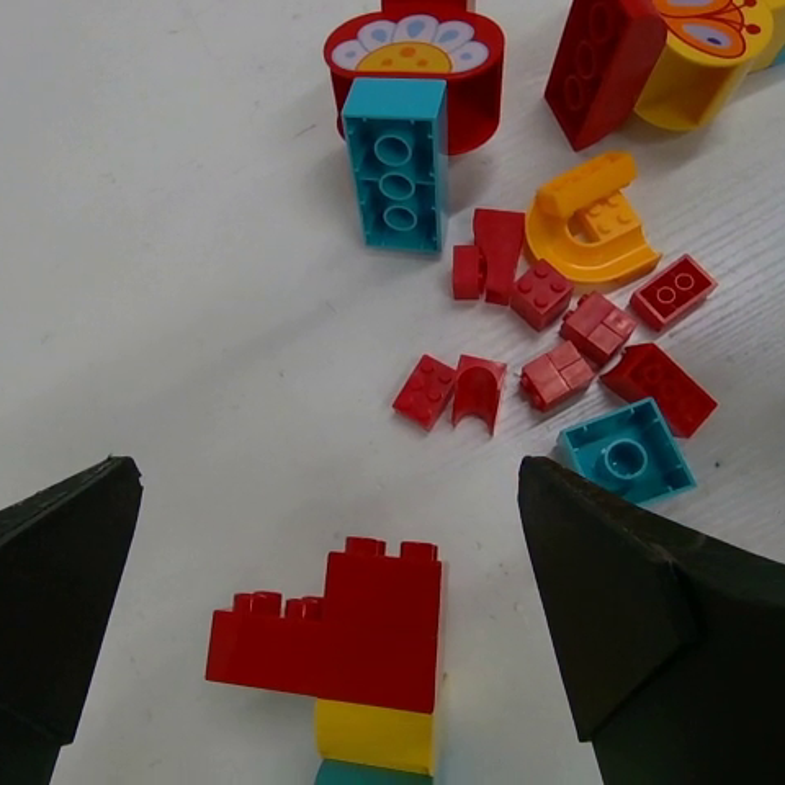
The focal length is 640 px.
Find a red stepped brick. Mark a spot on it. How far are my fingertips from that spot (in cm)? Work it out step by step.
Where the fingertips would meet: pixel (323, 471), depth ≈ 14.9 cm
Red stepped brick: pixel (560, 375), depth ≈ 22.1 cm
Forward = object depth - fingertip depth = 22.1 - 14.9 = 7.2 cm
Right of the fingertips ≈ 7.9 cm
Down from the fingertips ≈ -2.5 cm
Total distance = √(forward² + right² + down²) = √(7.2² + 7.9² + (-2.5)²) = 11.0 cm
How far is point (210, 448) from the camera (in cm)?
25.9
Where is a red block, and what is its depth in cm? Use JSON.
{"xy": [614, 40], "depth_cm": 20.8}
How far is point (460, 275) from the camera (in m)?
0.239
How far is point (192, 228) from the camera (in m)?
0.287
